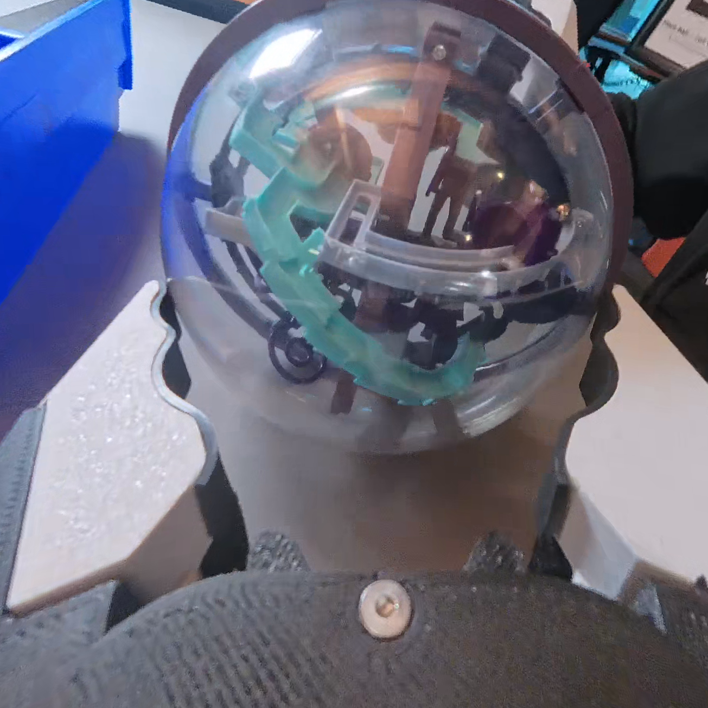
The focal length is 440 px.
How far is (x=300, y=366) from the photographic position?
121 mm

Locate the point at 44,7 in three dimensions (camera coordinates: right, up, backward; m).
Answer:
(-0.353, 0.401, -0.490)

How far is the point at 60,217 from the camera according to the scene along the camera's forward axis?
26.2cm

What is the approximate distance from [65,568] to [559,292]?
0.369 feet

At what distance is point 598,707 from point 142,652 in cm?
4.7

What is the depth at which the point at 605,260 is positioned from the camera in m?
0.112

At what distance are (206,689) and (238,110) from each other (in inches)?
4.35

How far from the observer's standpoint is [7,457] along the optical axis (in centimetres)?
7.9

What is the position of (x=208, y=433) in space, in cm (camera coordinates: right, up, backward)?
(-2.5, -1.3, -8.0)

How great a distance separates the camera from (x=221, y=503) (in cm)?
17.5

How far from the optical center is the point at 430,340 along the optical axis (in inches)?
4.43

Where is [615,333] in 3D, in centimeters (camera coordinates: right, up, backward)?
(6.1, 0.5, -9.7)

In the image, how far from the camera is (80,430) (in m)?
0.082

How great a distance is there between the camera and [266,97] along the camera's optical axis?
0.339 feet

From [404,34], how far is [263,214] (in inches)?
2.14

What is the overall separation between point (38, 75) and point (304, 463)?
20.7 centimetres

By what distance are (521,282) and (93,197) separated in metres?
0.283

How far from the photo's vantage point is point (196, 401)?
204 millimetres
